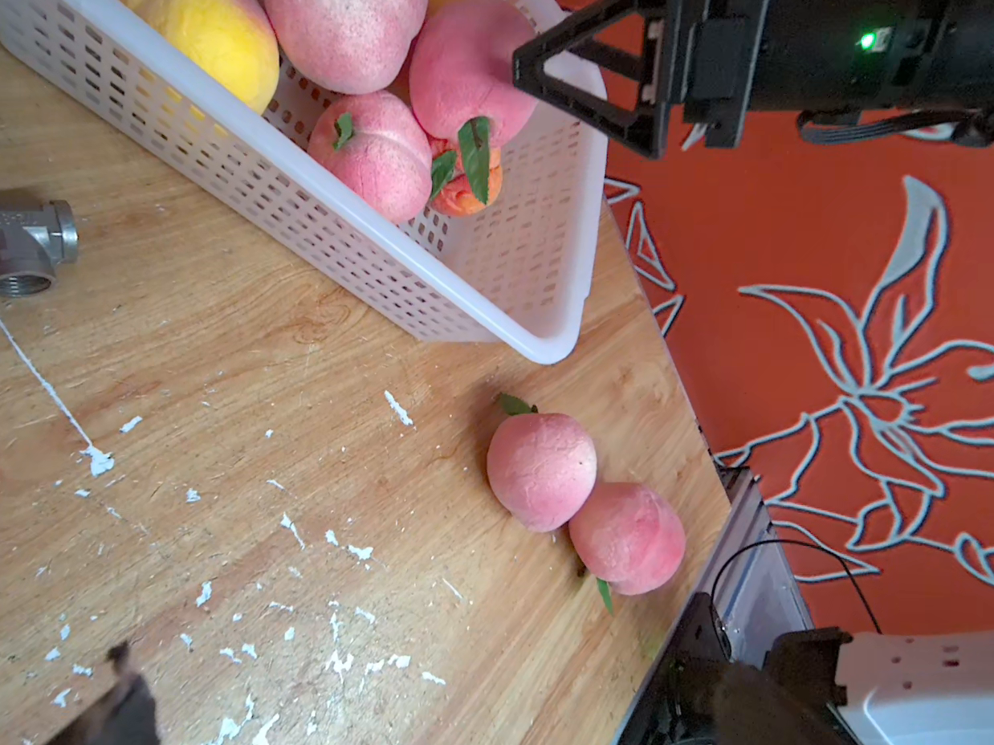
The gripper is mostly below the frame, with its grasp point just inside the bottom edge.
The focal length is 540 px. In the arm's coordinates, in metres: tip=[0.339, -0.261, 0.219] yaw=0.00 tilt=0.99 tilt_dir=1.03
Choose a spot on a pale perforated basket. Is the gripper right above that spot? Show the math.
Pale perforated basket: pixel (472, 299)
Spot straight below the gripper: (150, 636)
Gap right in the image ≈ 0.101 m
Gap up in the image ≈ 0.144 m
Image right, in the arm's axes = (cos(yaw), sin(yaw)) = (cos(0.00), sin(0.00)) = (1.000, 0.000)
Image up, in the arm's axes = (-sin(yaw), cos(yaw)) = (0.000, 1.000)
Move = gap right × image right + gap up × image up = 0.101 × (1.000, 0.000) + 0.144 × (0.000, 1.000) = (0.101, 0.144) m
Goal = tip + move = (0.339, -0.261) + (0.101, 0.144) = (0.440, -0.117) m
Length of the move = √(0.101² + 0.144²) = 0.176 m
Lined up (within 0.02 m)? 0.176 ≥ 0.02, so no
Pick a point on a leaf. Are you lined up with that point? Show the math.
Leaf: pixel (478, 128)
Spot straight below the gripper: (150, 636)
Gap right in the image ≈ 0.110 m
Gap up in the image ≈ 0.249 m
Image right, in the arm's axes = (cos(yaw), sin(yaw)) = (cos(0.00), sin(0.00)) = (1.000, 0.000)
Image up, in the arm's axes = (-sin(yaw), cos(yaw)) = (0.000, 1.000)
Move = gap right × image right + gap up × image up = 0.110 × (1.000, 0.000) + 0.249 × (0.000, 1.000) = (0.110, 0.249) m
Goal = tip + move = (0.339, -0.261) + (0.110, 0.249) = (0.449, -0.012) m
Length of the move = √(0.110² + 0.249²) = 0.272 m
Lined up (within 0.02 m)? 0.272 ≥ 0.02, so no
